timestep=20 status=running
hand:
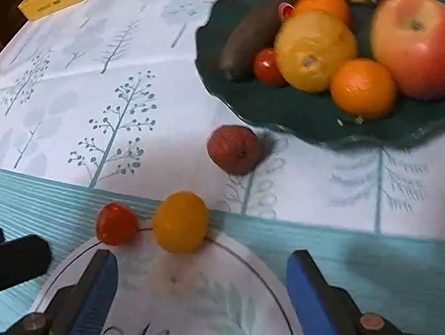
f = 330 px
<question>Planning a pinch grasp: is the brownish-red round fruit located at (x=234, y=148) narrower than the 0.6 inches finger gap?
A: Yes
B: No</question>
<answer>B: No</answer>
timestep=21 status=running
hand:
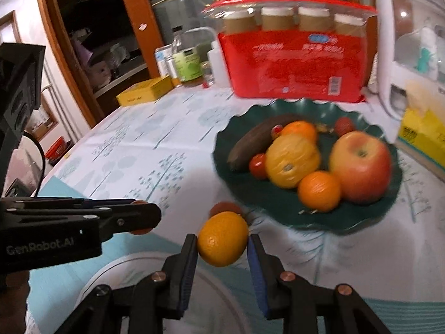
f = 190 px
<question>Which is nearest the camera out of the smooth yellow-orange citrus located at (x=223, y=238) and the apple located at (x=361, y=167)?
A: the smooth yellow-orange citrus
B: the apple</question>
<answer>A: the smooth yellow-orange citrus</answer>
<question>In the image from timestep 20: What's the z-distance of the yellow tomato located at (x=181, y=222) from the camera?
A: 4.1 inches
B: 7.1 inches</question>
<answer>B: 7.1 inches</answer>
